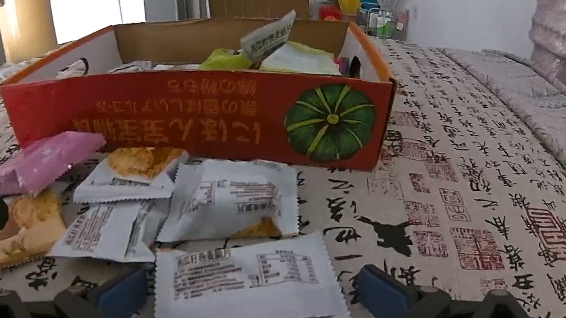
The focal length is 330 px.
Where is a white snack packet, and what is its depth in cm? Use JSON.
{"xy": [220, 198], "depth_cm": 16.7}
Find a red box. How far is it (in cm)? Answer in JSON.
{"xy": [242, 114], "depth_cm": 21.3}
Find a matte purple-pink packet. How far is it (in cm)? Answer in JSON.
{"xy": [42, 162], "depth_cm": 18.3}
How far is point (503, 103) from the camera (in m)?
0.369
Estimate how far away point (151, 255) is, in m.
0.152
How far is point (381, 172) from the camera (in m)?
0.229
